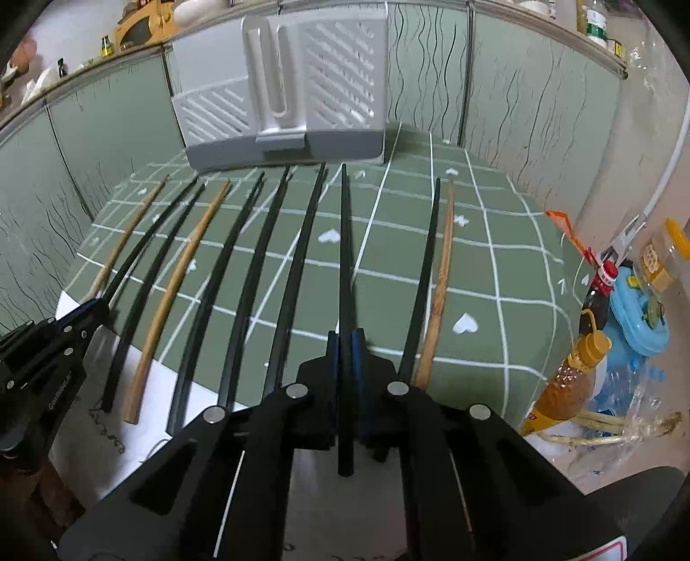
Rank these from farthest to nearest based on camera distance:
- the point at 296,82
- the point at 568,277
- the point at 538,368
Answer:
1. the point at 296,82
2. the point at 568,277
3. the point at 538,368

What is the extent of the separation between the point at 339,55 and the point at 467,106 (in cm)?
44.9

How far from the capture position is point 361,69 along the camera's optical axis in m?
0.188

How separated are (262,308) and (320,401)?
87mm

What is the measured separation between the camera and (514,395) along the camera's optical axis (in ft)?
0.359

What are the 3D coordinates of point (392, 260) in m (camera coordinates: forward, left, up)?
(0.173, -0.033, 0.010)

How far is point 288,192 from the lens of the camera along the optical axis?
0.763 ft

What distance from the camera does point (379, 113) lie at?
223 mm

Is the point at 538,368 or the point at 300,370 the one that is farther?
the point at 538,368

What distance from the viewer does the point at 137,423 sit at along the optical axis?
0.327ft

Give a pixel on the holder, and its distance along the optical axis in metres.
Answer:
(301, 86), 0.207 metres

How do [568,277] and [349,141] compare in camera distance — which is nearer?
[568,277]

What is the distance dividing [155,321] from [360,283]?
0.138 m

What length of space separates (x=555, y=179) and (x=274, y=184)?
69.7 centimetres

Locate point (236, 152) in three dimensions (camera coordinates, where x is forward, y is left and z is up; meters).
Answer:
(0.261, 0.119, 0.139)

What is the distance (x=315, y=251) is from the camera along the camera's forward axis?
181 mm

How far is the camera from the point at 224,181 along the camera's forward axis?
260 mm

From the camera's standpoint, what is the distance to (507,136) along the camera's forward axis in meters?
0.479
